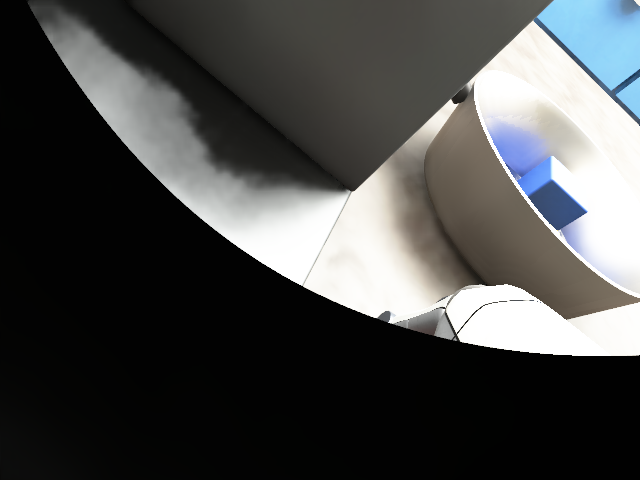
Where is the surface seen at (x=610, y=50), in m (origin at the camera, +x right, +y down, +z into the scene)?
(1.294, -0.844, 2.351)

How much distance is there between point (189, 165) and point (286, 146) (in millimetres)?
53

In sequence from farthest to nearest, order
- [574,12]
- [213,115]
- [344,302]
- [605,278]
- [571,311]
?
1. [574,12]
2. [571,311]
3. [605,278]
4. [344,302]
5. [213,115]

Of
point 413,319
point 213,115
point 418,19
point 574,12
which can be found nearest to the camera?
point 413,319

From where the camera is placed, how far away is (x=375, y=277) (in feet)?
0.885

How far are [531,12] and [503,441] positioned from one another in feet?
0.598

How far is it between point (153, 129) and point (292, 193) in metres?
0.059

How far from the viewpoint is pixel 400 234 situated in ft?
0.994

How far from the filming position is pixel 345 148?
22.5cm

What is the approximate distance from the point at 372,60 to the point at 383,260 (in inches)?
4.52

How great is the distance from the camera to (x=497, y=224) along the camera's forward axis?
0.297m

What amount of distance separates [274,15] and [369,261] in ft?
0.422

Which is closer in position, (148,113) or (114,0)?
(148,113)

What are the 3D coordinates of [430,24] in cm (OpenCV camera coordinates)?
(3.9, -7.5, 18.4)

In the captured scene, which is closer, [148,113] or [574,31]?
[148,113]

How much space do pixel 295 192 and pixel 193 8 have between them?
8.3 cm

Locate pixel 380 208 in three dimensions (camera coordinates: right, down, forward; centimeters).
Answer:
(3.5, -1.8, 30.5)

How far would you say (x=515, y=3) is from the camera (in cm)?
17.2

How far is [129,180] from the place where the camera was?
20 millimetres

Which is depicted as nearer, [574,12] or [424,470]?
[424,470]

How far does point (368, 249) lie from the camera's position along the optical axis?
27.9 cm

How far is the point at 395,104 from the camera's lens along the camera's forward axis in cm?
20.6

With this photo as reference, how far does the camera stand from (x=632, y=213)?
39.3 cm
